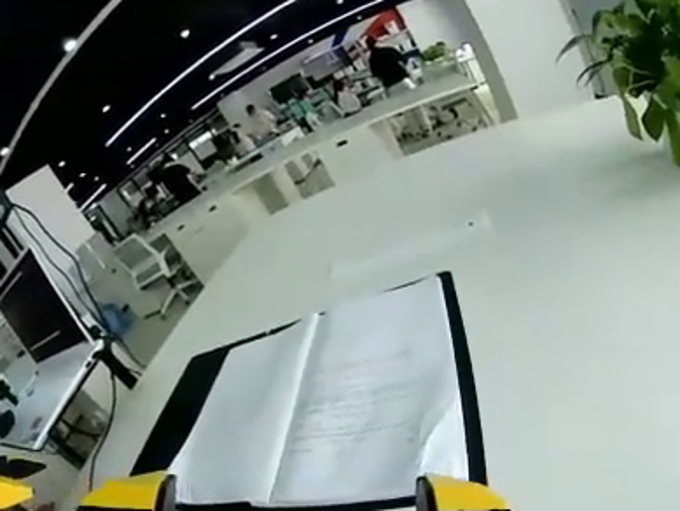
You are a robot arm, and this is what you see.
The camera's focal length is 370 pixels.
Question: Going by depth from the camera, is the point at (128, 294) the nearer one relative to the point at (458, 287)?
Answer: no

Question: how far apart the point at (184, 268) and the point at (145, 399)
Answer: approximately 2.953m

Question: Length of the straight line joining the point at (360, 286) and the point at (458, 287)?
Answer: approximately 0.172m

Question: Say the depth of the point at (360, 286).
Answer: approximately 0.582m

